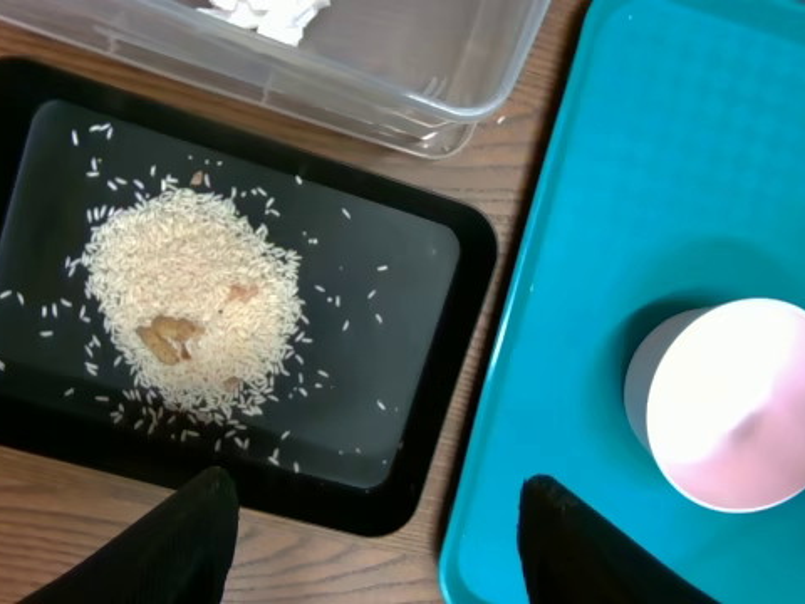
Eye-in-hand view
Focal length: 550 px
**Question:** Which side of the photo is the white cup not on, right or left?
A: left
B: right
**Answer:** A

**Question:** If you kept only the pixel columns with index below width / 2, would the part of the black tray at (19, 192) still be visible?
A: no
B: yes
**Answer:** B

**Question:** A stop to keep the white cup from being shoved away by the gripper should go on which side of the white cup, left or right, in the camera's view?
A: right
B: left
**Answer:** A

